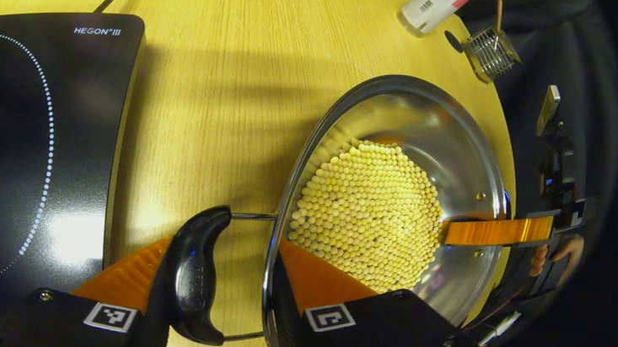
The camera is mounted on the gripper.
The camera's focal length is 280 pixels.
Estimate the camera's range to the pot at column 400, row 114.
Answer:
It's roughly 20.2 cm from the lens.
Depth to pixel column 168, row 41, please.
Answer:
The camera is 17.1 cm from pixel column 168, row 41.
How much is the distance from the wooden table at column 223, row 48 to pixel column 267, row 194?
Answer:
approx 14.1 cm
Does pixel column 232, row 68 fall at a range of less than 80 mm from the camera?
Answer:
No.
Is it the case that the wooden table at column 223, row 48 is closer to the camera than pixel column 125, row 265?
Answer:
No.
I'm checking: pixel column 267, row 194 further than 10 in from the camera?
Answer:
No.
